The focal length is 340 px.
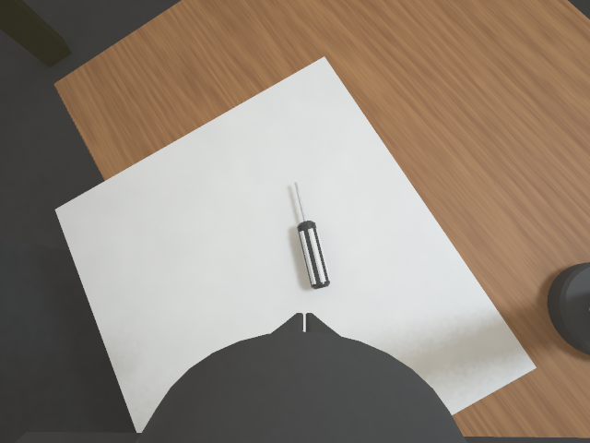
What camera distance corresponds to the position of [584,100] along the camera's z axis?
373 millimetres

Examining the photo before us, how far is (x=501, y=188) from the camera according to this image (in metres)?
0.364

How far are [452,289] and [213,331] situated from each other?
10.03 inches

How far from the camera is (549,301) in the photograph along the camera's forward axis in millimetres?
332

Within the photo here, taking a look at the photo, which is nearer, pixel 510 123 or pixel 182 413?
pixel 182 413

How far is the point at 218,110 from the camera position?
42.6 centimetres

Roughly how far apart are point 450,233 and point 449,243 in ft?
0.038

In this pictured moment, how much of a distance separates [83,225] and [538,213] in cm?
51.5

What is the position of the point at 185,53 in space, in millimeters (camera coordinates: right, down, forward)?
(-145, -221, 450)

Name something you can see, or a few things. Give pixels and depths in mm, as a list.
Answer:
- screwdriver [312, 250]: 351 mm

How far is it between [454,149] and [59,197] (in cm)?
128.1

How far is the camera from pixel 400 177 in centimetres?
37.8

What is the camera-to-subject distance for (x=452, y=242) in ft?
1.177

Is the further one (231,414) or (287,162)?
(287,162)

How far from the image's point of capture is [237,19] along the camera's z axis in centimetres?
45.1

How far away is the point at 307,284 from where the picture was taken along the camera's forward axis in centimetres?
36.6

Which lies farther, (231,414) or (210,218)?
(210,218)

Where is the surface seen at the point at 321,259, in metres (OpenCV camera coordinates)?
(0.027, 0.040, 0.351)
